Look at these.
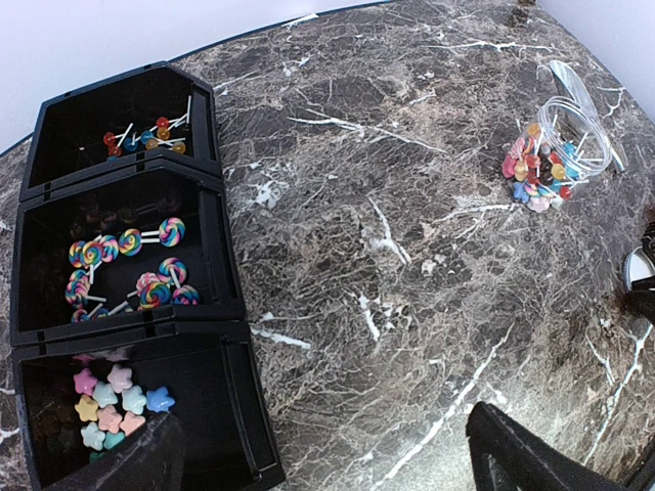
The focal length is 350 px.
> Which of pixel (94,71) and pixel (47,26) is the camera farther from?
pixel (94,71)
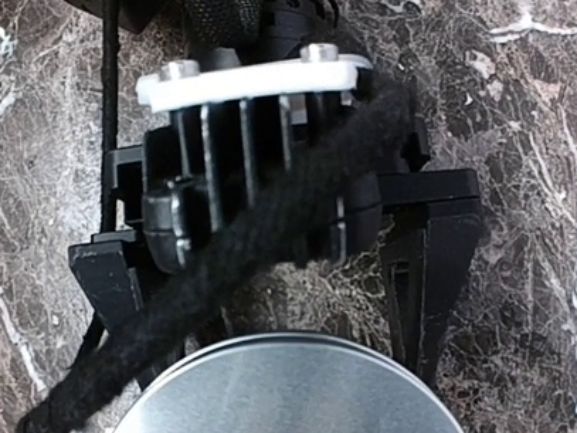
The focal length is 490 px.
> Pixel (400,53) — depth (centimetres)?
22.4
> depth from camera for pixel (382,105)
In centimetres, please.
6.5
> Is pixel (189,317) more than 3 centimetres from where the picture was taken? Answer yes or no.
yes
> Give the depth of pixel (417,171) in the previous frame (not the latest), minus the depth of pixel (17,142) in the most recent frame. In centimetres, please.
10.5
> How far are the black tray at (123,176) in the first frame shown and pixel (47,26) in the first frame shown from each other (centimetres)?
26.2
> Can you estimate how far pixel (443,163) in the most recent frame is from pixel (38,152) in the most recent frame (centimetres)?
19.9
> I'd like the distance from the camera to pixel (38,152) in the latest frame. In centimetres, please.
22.8
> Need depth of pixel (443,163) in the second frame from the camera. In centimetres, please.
21.1
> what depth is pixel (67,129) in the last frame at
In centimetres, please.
22.9
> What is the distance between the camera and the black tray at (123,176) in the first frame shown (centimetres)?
23.1
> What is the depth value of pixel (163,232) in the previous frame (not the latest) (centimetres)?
29.0
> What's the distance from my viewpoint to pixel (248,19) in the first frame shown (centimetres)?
41.6
